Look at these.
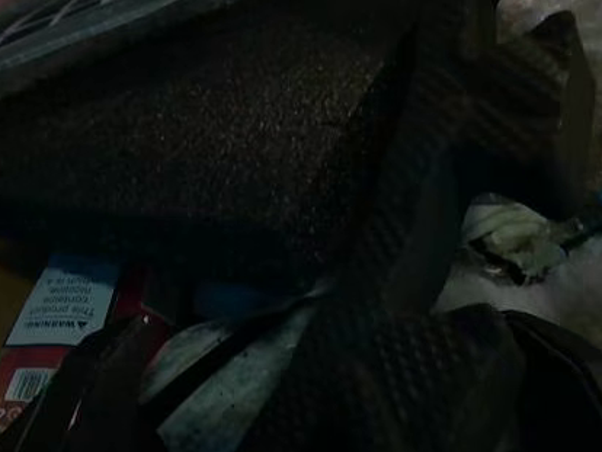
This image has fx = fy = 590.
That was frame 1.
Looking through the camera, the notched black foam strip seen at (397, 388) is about 73 mm away.
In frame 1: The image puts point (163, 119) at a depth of 156 mm.
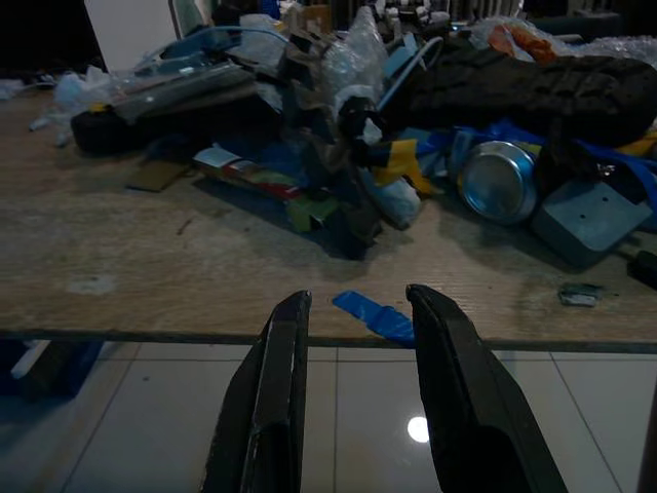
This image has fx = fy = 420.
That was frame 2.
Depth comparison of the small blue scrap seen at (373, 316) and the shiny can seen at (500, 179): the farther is the shiny can.
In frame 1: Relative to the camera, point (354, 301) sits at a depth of 90 mm.
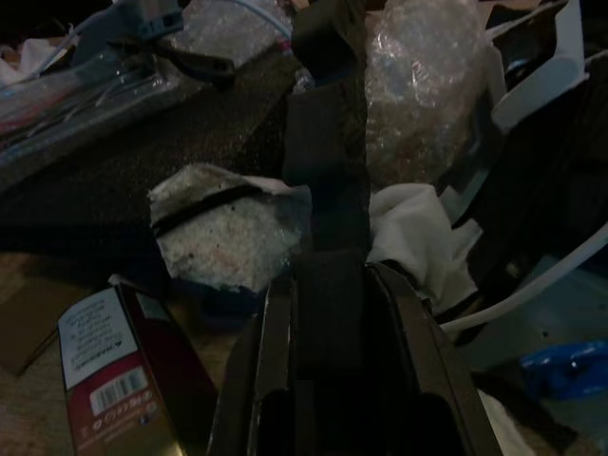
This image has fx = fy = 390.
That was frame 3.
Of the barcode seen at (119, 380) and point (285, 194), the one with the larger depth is the barcode seen at (119, 380).
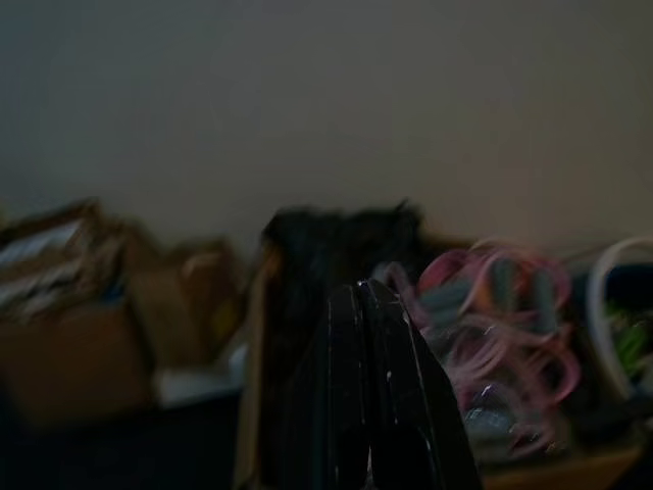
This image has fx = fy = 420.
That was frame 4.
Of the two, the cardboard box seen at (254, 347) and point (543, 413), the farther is the cardboard box seen at (254, 347).
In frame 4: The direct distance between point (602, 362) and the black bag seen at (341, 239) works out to 455 mm.
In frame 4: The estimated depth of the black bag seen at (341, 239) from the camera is 746 mm.
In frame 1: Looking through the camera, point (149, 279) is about 151 mm away.
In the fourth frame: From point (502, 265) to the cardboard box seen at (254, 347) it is 432 mm.
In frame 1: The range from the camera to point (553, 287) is 121 mm.
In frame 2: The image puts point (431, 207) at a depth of 339 mm.
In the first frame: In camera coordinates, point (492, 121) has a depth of 98 mm.
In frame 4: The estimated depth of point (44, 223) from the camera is 884 mm.
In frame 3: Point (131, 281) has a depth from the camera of 194 mm.
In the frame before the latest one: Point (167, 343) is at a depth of 170 mm.
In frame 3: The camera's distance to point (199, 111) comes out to 217 mm.
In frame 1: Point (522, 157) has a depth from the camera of 93 mm.
